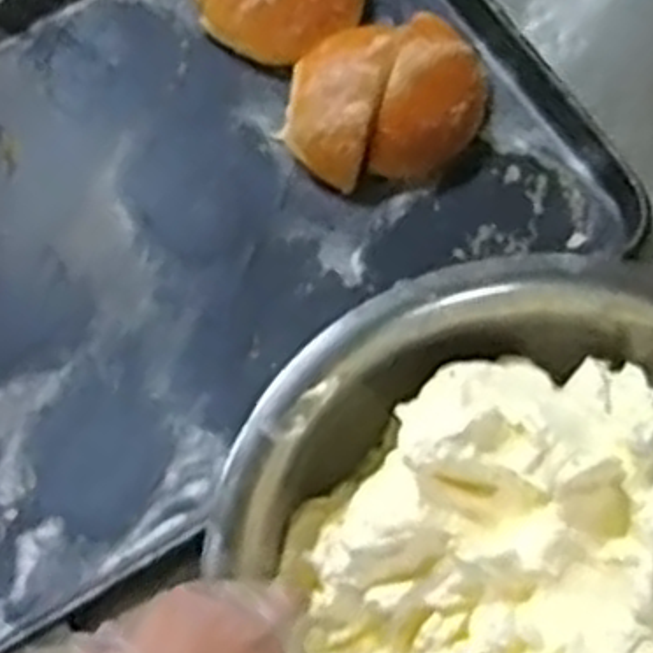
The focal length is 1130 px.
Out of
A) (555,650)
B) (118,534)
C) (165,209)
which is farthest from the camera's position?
(165,209)

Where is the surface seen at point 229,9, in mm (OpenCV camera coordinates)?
(-69, -223, 801)

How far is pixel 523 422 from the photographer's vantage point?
2.093 feet

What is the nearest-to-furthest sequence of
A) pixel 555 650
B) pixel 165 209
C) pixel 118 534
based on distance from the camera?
pixel 555 650 → pixel 118 534 → pixel 165 209

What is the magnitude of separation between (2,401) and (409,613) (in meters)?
0.303

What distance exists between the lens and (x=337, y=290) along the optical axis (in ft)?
2.522

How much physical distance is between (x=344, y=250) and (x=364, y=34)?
0.147 meters

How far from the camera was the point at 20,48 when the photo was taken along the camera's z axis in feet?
2.713

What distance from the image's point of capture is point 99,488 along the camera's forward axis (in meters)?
0.717

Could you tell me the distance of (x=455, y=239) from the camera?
2.575ft

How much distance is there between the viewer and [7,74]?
0.822 metres

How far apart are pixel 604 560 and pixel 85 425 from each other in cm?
33.6

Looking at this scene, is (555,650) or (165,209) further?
(165,209)

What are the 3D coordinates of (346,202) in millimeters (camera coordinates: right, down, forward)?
(14, -86, 794)

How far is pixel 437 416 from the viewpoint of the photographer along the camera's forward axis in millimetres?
642

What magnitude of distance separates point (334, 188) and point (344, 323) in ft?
0.586

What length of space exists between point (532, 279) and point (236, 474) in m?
0.205

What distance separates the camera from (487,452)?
0.634 metres

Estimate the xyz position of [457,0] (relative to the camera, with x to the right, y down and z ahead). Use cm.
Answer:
(9.4, -23.5, 83.1)

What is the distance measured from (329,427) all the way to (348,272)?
0.146 metres

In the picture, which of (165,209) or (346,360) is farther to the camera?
(165,209)

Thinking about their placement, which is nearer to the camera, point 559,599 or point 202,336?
point 559,599

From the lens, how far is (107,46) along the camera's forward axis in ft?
2.722
